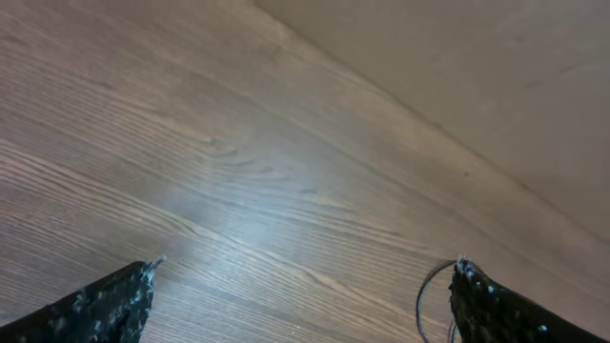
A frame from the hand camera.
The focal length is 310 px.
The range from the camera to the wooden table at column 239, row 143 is 47.8 cm.
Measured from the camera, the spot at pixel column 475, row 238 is 65.5 cm away.
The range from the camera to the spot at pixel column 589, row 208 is 74.5 cm.
